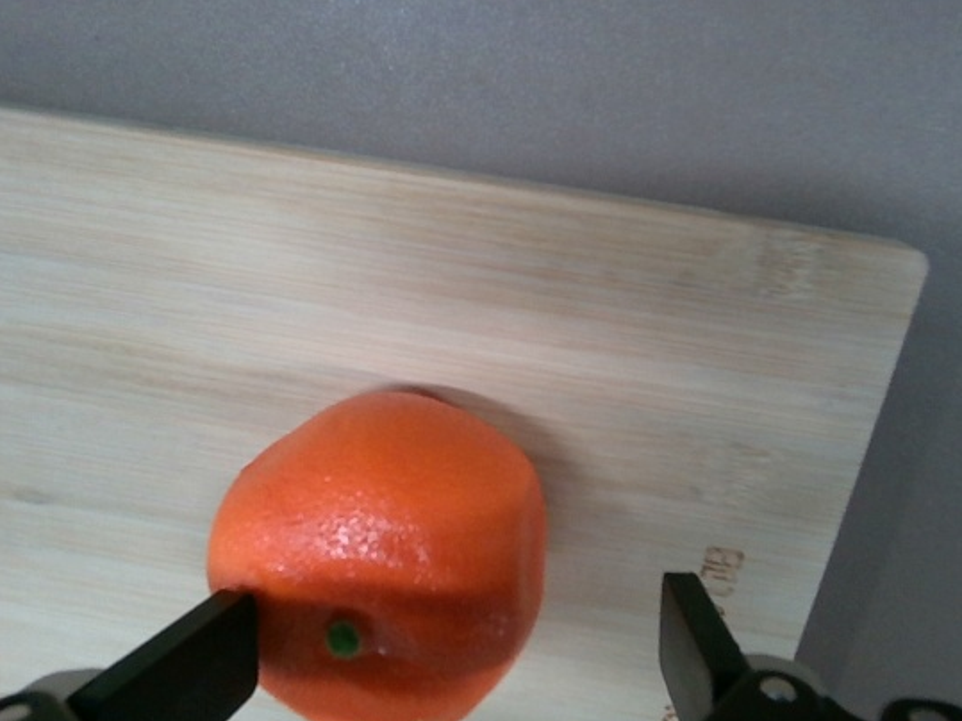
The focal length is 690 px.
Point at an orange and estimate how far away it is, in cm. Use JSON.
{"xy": [382, 532], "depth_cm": 13.5}
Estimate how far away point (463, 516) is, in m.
0.140
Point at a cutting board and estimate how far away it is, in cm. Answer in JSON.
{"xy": [149, 300], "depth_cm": 17.6}
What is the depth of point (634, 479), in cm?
18.0
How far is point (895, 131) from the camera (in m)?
0.162
